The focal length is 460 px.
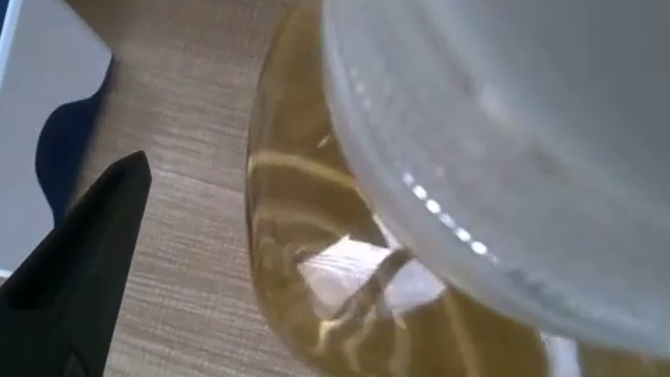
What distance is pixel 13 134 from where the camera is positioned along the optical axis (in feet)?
0.49

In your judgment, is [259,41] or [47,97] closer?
[47,97]

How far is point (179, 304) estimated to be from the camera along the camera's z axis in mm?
173

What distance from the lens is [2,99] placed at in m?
0.14

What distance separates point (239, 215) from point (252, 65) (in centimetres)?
6.9

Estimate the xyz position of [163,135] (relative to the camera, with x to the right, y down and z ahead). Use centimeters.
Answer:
(-7.3, -2.3, 19.2)

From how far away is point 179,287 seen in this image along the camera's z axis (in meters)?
0.17

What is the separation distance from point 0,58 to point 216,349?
126 mm

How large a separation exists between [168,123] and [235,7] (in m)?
0.06

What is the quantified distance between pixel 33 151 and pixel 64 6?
56mm

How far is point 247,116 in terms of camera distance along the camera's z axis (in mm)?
198

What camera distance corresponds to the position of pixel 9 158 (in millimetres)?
150

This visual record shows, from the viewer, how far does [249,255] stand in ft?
0.60

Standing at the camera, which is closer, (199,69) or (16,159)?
(16,159)

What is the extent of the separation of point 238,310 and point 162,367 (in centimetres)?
3.5

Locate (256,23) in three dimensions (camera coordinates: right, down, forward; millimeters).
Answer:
(-36, -76, 210)

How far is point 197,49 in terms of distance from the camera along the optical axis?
0.672ft

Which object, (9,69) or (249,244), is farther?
(249,244)

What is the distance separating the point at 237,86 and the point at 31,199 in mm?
94

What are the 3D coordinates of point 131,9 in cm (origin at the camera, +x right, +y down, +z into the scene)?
(-9.6, -8.5, 20.9)

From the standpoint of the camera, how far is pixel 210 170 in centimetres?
18.9
